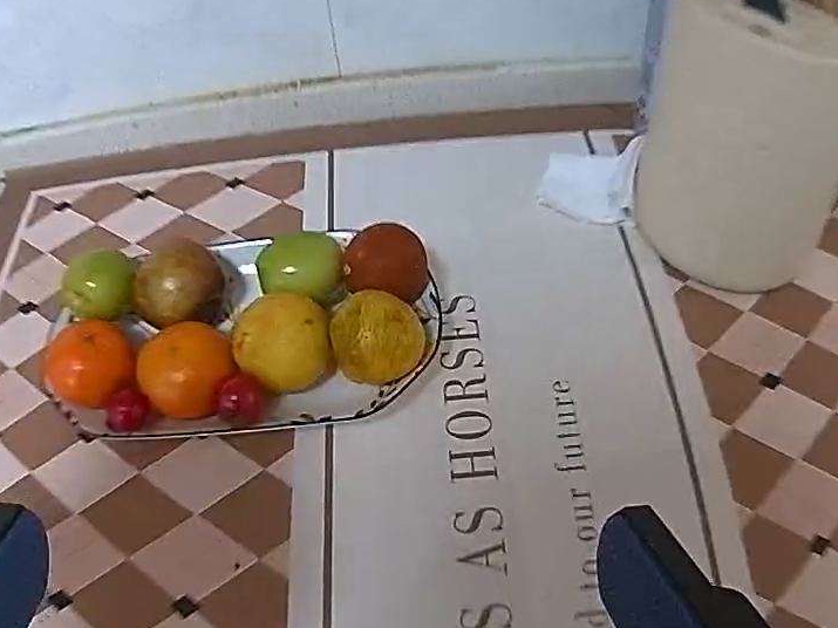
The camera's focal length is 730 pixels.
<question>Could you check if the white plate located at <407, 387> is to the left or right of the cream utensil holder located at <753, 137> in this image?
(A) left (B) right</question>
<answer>A</answer>
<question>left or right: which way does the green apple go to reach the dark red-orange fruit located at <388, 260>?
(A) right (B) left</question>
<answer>A</answer>
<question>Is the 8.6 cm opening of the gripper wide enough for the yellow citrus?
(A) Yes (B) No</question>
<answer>A</answer>
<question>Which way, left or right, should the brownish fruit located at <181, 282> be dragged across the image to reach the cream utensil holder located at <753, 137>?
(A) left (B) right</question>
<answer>B</answer>
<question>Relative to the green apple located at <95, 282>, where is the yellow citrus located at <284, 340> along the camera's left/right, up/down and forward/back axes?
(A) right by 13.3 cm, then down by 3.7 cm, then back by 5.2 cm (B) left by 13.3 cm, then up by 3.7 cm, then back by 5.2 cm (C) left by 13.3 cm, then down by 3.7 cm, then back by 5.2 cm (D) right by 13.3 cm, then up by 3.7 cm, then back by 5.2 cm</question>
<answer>A</answer>
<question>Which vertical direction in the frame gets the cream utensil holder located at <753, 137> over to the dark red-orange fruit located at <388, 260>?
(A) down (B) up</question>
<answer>A</answer>
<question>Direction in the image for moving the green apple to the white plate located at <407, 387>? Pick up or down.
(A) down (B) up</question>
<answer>A</answer>
